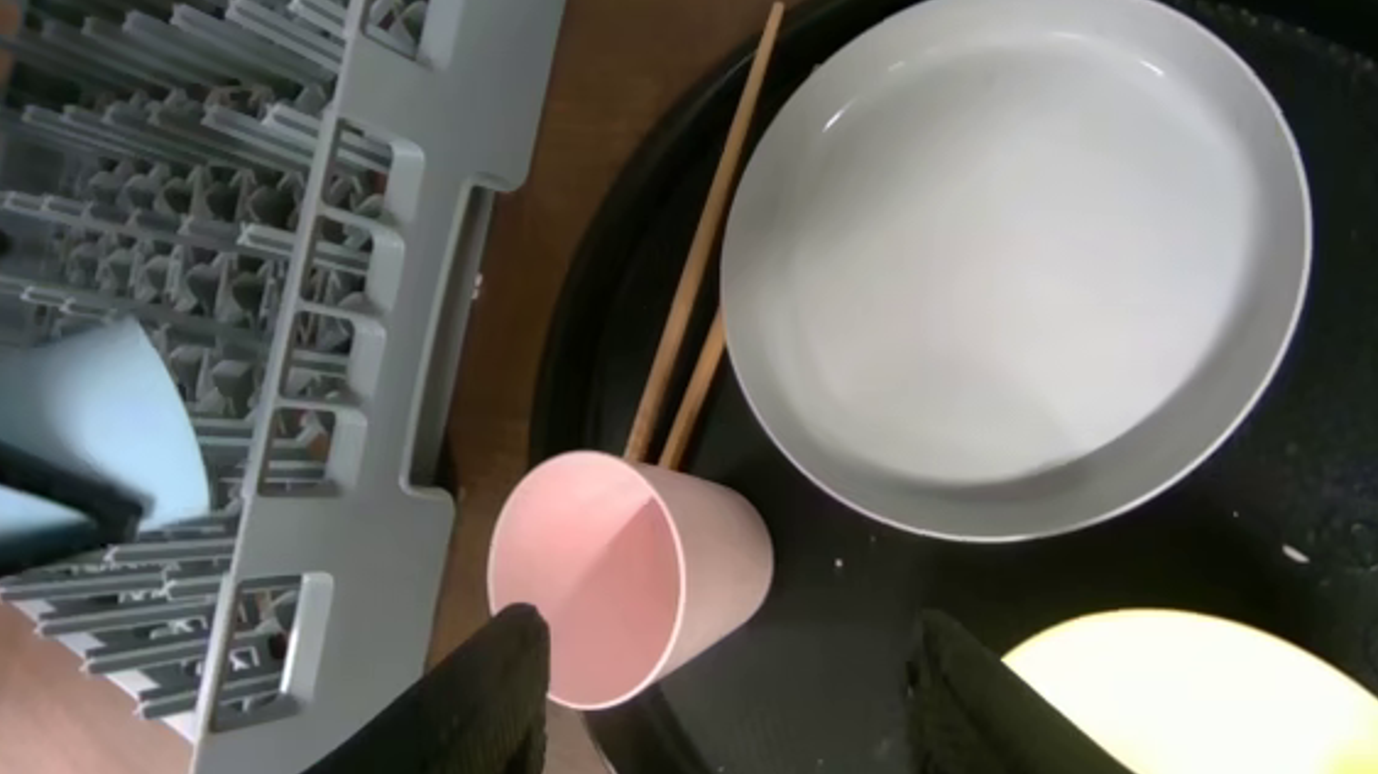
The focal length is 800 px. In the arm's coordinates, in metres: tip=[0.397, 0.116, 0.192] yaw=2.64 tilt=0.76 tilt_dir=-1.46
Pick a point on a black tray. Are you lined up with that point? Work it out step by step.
Black tray: at (1354, 481)
Going straight down, the gripper lands at: (999, 551)
Gap right in the picture ≈ 0.097 m
Gap up in the picture ≈ 0.022 m
Picture right, in the arm's axes = (cos(yaw), sin(yaw)) = (cos(2.64), sin(2.64)) = (-0.877, 0.481)
Picture up, in the arm's axes = (-sin(yaw), cos(yaw)) = (-0.481, -0.877)
Move = gap right × picture right + gap up × picture up = 0.097 × (-0.877, 0.481) + 0.022 × (-0.481, -0.877) = (-0.096, 0.027) m
New position = tip + move = (0.397, 0.116) + (-0.096, 0.027) = (0.301, 0.143) m
Length of the move = √((-0.096)² + 0.027²) = 0.100 m
Lined up (within 0.02 m)? 0.100 ≥ 0.02, so no
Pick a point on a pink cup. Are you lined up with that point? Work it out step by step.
Pink cup: at (632, 544)
Going straight down, the gripper lands at: (999, 551)
Gap right in the picture ≈ -0.123 m
Gap up in the picture ≈ -0.001 m
Picture right, in the arm's axes = (cos(yaw), sin(yaw)) = (cos(2.64), sin(2.64)) = (-0.877, 0.481)
Picture up, in the arm's axes = (-sin(yaw), cos(yaw)) = (-0.481, -0.877)
Move = gap right × picture right + gap up × picture up = -0.123 × (-0.877, 0.481) + (-0.001) × (-0.481, -0.877) = (0.108, -0.058) m
New position = tip + move = (0.397, 0.116) + (0.108, -0.058) = (0.505, 0.058) m
Length of the move = √(0.108² + (-0.058)²) = 0.123 m
Lined up (within 0.02 m)? 0.123 ≥ 0.02, so no
